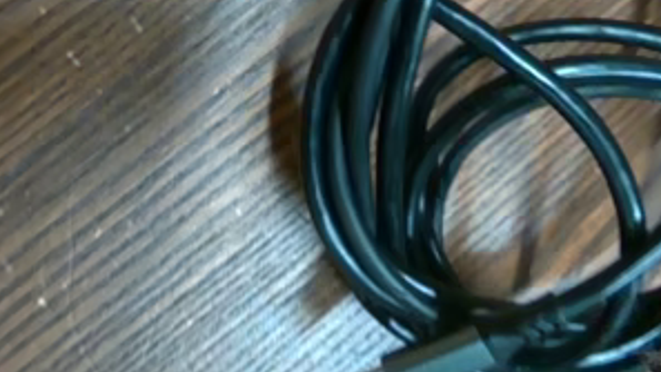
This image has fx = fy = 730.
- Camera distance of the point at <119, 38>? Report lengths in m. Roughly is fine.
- Looks like 0.13 m.
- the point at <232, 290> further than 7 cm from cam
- yes
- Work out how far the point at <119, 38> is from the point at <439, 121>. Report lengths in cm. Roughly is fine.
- Around 7 cm, point to point.
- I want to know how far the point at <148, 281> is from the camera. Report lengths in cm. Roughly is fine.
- About 15 cm from the camera.
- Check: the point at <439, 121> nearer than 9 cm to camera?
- no
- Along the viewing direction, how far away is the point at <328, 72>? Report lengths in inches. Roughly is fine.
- Maybe 5 in.
